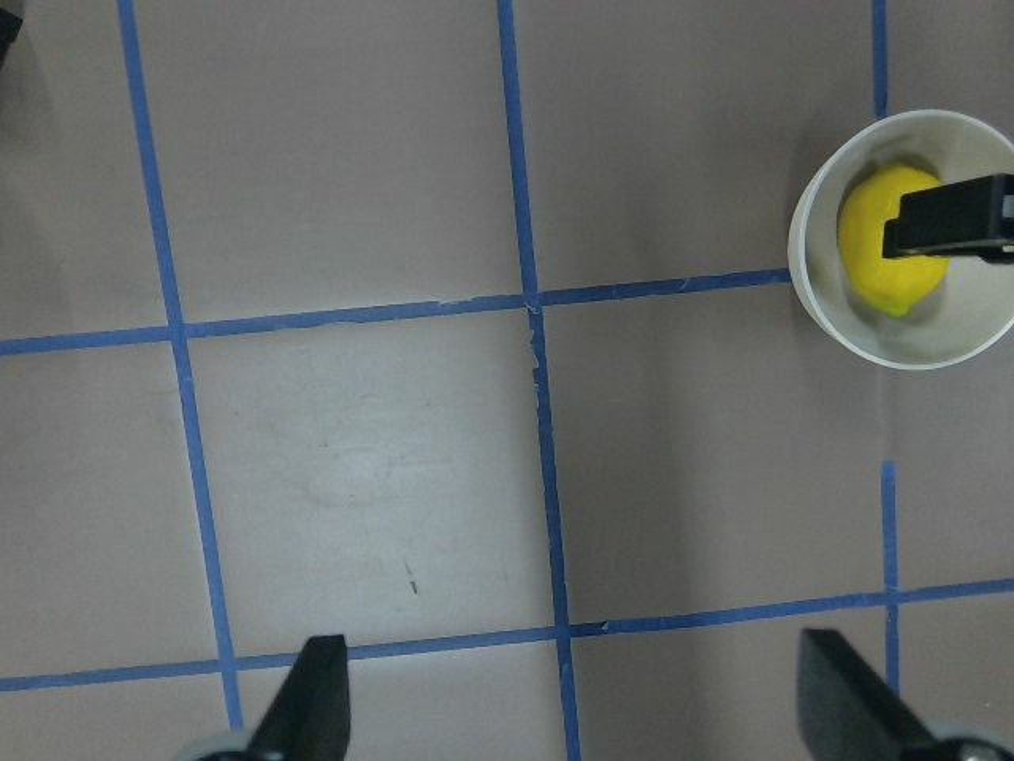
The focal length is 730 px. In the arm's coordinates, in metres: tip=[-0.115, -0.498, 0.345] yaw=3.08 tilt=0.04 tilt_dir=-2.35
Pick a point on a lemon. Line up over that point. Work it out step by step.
Lemon: pixel (892, 286)
Where the gripper would land: (521, 423)
Gap right in the picture ≈ 0.233 m
Gap up in the picture ≈ 0.088 m
Picture right, in the arm's axes = (cos(yaw), sin(yaw)) = (cos(3.08), sin(3.08)) = (-0.998, 0.062)
Picture up, in the arm's axes = (-sin(yaw), cos(yaw)) = (-0.062, -0.998)
Move = gap right × picture right + gap up × picture up = 0.233 × (-0.998, 0.062) + 0.088 × (-0.062, -0.998) = (-0.238, -0.073) m
Goal = tip + move = (-0.115, -0.498) + (-0.238, -0.073) = (-0.353, -0.571) m
Distance to move = √((-0.238)² + (-0.073)²) = 0.249 m
Lined up to begin with (within 0.02 m)? 0.249 ≥ 0.02, so no
